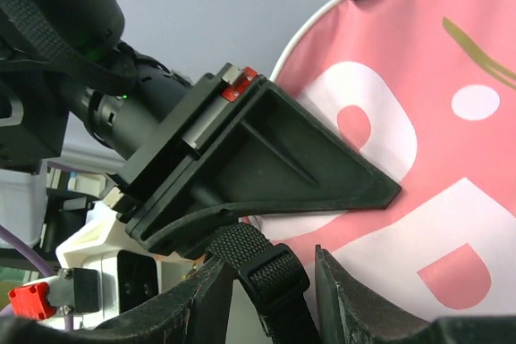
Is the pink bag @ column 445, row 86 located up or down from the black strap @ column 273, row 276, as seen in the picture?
Up.
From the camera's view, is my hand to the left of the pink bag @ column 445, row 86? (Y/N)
Y.
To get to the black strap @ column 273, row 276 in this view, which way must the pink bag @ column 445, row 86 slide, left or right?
Left.
